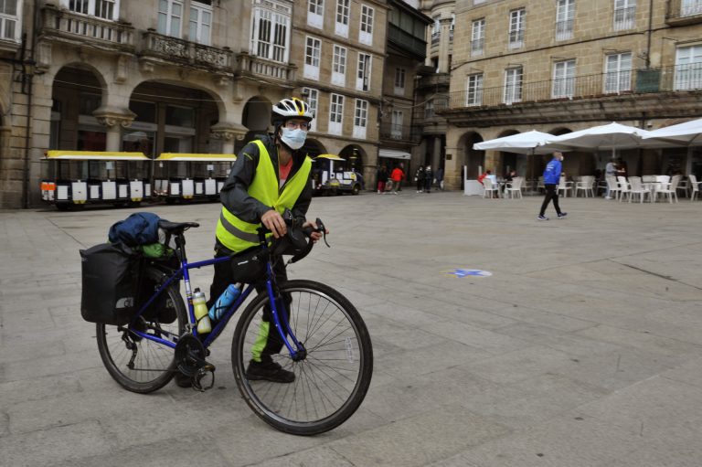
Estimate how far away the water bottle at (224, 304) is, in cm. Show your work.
Opposite edges: (240, 283), (210, 318)
Physical size ≈ 26.0 cm
Size in pixels = √((240 − 210)² + (318 − 283)²) = 46 px
Focal length ≈ 570 px
Distance from the camera = focal length × physical size / size in pixels = 570 × 26.0 / 46 = 322.2 cm
